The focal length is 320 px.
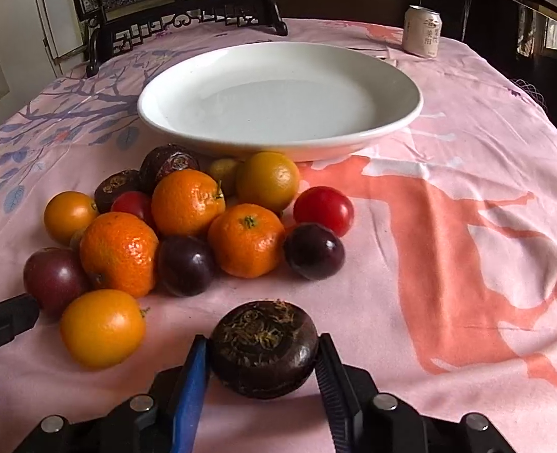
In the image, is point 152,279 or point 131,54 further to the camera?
point 131,54

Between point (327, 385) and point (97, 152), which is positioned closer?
point (327, 385)

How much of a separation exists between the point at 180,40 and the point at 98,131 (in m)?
0.373

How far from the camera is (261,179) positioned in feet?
0.565

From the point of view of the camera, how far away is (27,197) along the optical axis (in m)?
0.223

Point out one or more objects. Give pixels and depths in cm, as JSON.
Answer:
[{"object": "dark wrinkled fruit", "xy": [263, 348], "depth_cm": 9.8}]

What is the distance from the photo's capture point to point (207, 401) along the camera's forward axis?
114 millimetres

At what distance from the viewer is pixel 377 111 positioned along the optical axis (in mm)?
266

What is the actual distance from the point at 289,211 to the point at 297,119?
4.40 inches

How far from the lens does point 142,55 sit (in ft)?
1.615

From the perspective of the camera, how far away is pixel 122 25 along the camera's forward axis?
0.489 metres

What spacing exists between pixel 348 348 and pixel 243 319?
0.177 ft

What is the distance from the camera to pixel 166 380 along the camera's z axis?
0.082 metres

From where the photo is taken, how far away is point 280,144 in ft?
0.591

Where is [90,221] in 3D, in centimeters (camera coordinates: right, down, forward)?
(-11.6, -0.6, 17.2)

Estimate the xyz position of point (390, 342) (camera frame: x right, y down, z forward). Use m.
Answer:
(0.052, 0.052, 0.132)

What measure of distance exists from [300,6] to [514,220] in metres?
1.216

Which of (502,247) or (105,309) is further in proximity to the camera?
(502,247)
